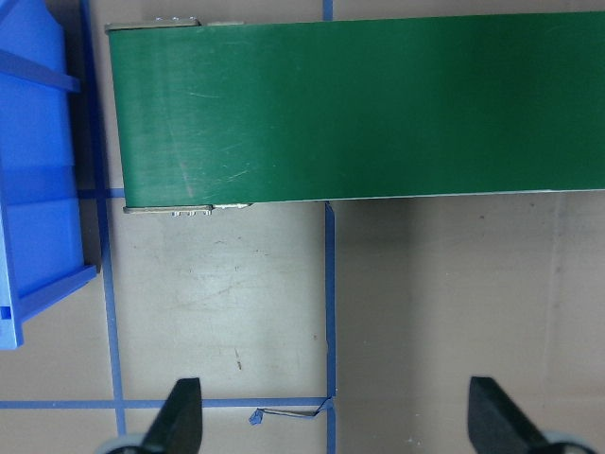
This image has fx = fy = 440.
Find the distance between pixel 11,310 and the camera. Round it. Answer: 33 cm
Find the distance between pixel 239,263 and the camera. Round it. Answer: 47 cm
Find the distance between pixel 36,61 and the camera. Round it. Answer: 38 cm
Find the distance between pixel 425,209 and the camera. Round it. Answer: 46 cm
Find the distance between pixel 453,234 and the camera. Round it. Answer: 46 cm
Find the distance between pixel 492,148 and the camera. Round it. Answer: 38 cm
